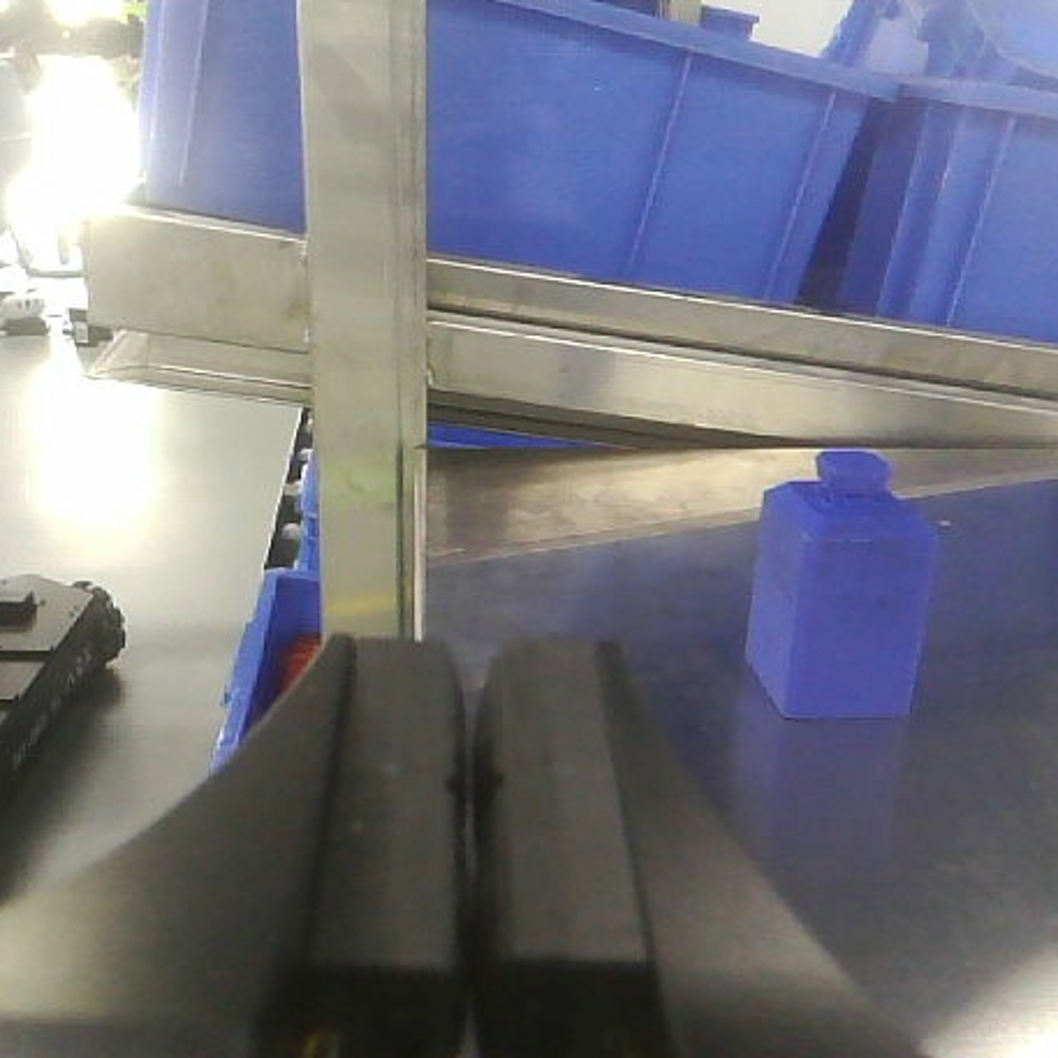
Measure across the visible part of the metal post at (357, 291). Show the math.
Real size ≈ 6.1 cm
Opposite edges: (311, 291), (424, 291)
Apparent size = 424 - 311 = 113 px
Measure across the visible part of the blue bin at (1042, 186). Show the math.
Real size ≈ 15.0 cm
Opposite edges: (1020, 337), (1057, 95)
Apparent size = sqrt((1057 - 1020)^2 + (337 - 95)^2) = 245 px
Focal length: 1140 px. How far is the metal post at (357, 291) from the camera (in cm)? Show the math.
Distance from the camera = focal length * real size / apparent size = 1140 * 6.1 / 113 = 61.5 cm
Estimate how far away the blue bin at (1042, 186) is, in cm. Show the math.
Distance from the camera = focal length * real size / apparent size = 1140 * 15.0 / 245 = 69.8 cm
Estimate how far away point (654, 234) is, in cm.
75.0
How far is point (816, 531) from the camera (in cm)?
37.5
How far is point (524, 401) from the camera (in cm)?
65.3
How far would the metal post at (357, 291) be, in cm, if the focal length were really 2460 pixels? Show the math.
Distance from the camera = focal length * real size / apparent size = 2460 * 6.1 / 113 = 132.8 cm
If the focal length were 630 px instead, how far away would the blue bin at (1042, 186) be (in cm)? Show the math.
Distance from the camera = focal length * real size / apparent size = 630 * 15.0 / 245 = 38.6 cm
